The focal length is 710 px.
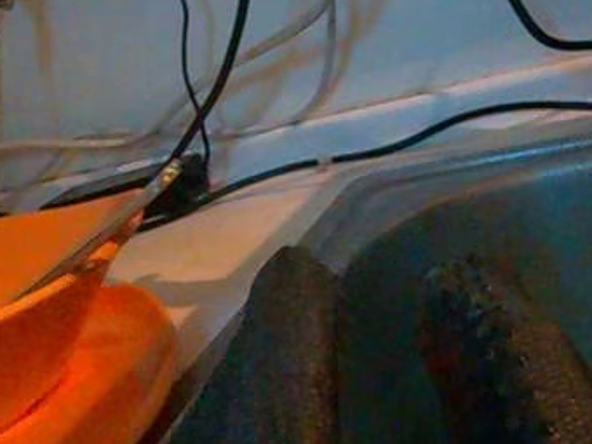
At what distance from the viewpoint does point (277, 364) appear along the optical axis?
7.0 cm

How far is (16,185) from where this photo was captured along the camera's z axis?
0.662 m

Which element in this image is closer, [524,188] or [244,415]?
[244,415]

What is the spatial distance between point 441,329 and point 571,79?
16.13 inches

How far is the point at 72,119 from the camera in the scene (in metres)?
0.615

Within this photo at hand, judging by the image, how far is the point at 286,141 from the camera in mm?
537

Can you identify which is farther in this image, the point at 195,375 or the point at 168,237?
the point at 168,237

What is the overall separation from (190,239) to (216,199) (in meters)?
0.074

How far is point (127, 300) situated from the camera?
0.317 meters

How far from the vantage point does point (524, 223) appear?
39.5cm

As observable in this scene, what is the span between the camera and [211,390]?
0.071 metres

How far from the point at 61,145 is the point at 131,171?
0.077m

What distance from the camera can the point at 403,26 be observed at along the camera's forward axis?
1.592 ft

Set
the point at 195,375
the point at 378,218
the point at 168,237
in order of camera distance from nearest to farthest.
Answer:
the point at 195,375 < the point at 378,218 < the point at 168,237

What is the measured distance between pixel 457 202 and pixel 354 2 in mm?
178

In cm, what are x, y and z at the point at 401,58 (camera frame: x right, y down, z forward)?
(7.5, -11.6, 49.4)

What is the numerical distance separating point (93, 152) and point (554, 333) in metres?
0.579

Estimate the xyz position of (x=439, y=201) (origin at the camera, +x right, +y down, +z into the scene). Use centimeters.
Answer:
(8.2, -1.2, 39.7)

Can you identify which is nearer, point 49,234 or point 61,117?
point 49,234

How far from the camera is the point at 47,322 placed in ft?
0.809

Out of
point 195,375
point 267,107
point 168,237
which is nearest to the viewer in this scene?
point 195,375

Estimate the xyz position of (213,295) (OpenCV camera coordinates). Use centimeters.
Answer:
(-4.0, 3.6, 34.5)
